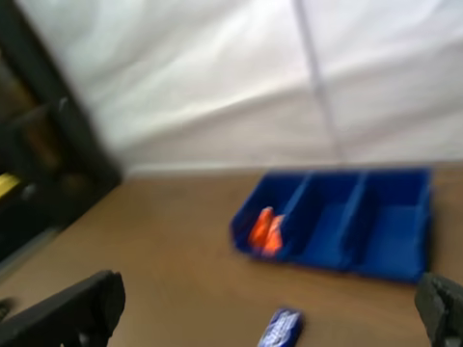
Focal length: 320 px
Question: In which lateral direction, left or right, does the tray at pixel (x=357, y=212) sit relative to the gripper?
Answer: right

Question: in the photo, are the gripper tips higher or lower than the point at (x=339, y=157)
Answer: lower

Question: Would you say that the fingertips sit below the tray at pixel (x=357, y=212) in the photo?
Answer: yes

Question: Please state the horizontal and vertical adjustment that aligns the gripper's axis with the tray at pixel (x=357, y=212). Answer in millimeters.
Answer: 114 mm to the right, 184 mm down

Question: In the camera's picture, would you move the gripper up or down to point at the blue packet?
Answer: down

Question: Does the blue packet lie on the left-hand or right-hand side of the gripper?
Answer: right

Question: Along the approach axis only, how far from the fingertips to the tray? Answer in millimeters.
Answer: 300 mm

